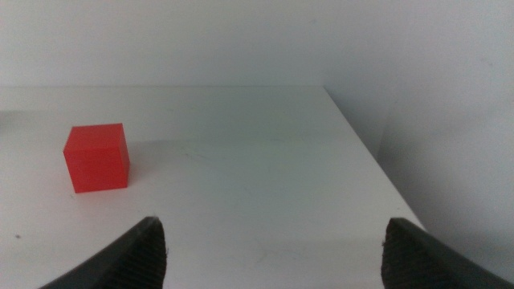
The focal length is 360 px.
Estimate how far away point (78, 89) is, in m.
0.605
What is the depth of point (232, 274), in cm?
29.0
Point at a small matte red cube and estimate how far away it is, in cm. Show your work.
Location: (95, 152)
Edge pixels: (92, 125), (100, 190)
Size in the image = sqrt((100 - 92)**2 + (190 - 125)**2) = 65 px
True size ~ 6.8 cm
Distance = focal length * true size / size in the image = 360 * 6.8 / 65 = 37.7 cm
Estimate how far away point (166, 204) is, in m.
0.363
